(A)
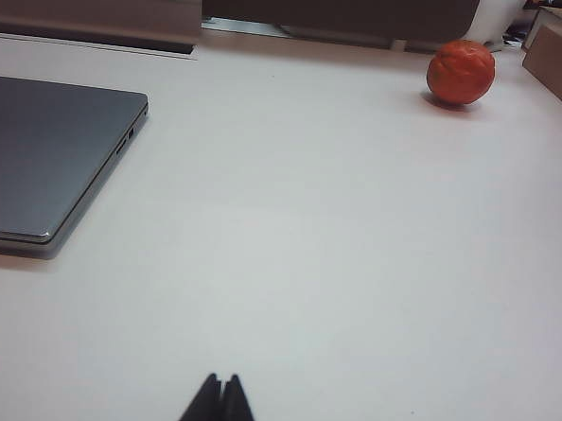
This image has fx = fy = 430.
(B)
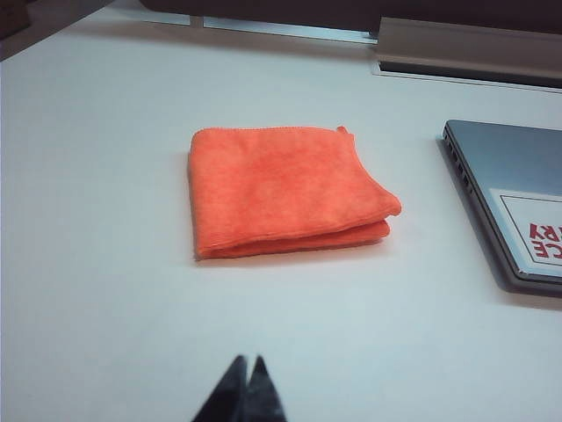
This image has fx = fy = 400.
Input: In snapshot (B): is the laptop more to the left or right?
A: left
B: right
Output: B
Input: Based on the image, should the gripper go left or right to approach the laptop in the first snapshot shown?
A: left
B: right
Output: A
